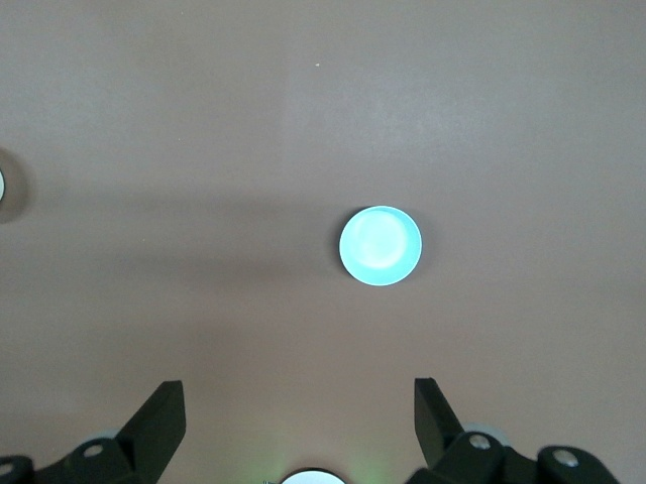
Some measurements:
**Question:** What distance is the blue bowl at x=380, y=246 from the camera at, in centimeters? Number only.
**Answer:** 60.3

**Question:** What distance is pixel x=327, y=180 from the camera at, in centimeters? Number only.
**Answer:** 58.6

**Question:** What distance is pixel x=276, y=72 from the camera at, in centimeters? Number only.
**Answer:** 55.1

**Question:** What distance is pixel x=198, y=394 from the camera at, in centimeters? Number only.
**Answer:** 66.7

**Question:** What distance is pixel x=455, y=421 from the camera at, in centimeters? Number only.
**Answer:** 11.7

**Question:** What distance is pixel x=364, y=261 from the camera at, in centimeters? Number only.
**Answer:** 60.6

